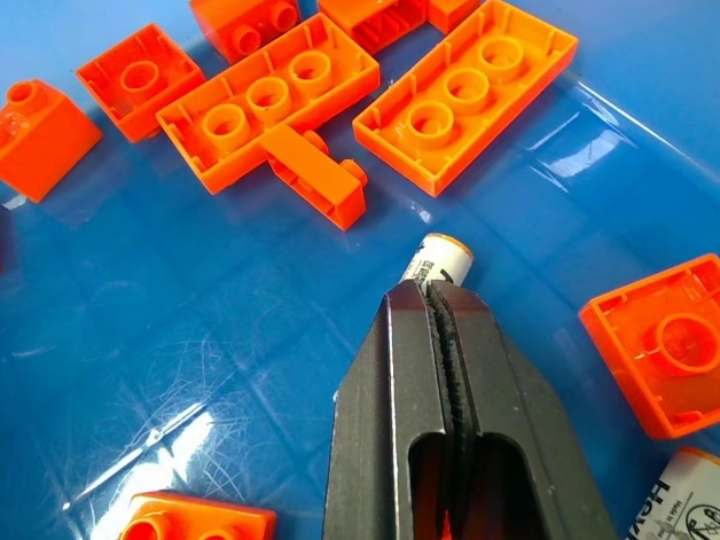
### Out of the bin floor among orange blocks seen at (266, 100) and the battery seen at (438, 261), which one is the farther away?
The bin floor among orange blocks.

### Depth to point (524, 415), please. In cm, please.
Roughly 6.1 centimetres.

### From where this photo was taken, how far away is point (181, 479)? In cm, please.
Roughly 11.2 centimetres.

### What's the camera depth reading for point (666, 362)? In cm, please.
Roughly 10.0 centimetres.

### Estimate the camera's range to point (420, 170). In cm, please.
Roughly 12.5 centimetres.

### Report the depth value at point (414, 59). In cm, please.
Roughly 15.6 centimetres.

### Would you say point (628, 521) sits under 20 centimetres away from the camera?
Yep.

